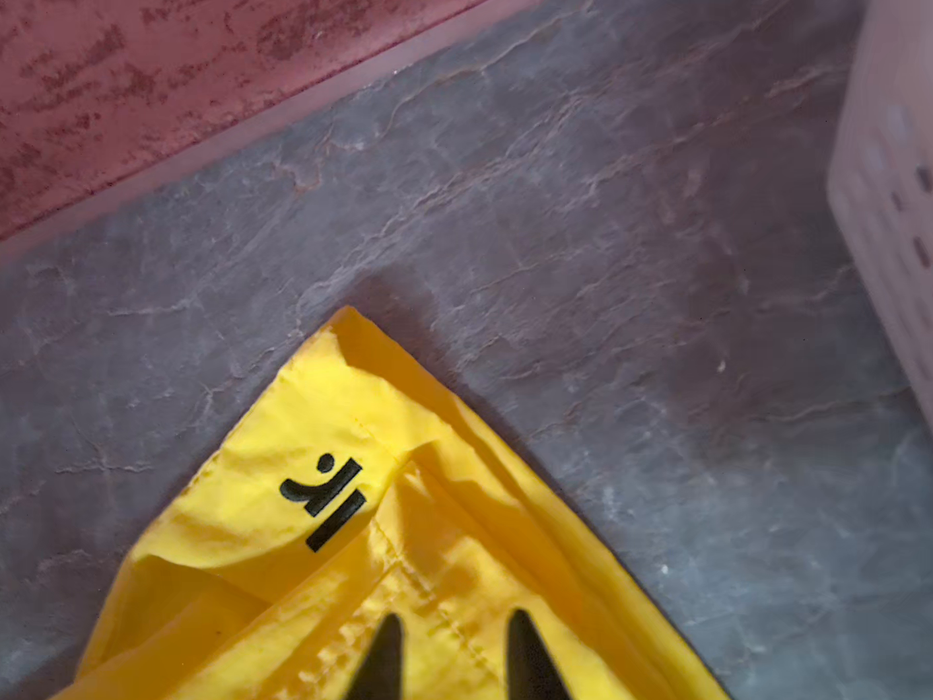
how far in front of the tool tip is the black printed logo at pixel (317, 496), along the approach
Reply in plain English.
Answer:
The approach depth from the fingertips to the black printed logo at pixel (317, 496) is about 6.8 centimeters.
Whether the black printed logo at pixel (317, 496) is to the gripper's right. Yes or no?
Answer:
no
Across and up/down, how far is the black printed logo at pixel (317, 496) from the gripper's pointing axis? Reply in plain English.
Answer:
In the gripper's frame, pointing the fingers straight at the black printed logo at pixel (317, 496) calls for a shift of 4.6 centimeters left and 2.0 centimeters down.
